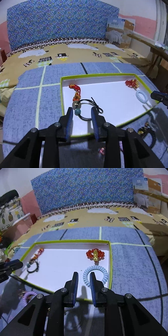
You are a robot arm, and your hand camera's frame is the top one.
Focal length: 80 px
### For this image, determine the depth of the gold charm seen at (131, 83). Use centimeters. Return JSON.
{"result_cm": 24.4}

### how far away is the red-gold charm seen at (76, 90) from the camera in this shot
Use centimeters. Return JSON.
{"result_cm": 21.0}

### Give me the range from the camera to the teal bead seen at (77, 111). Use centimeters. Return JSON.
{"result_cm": 15.6}

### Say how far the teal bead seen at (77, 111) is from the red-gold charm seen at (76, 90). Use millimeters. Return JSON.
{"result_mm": 68}

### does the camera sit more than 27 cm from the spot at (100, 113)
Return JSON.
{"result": false}

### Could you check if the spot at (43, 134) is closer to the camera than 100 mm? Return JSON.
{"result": true}

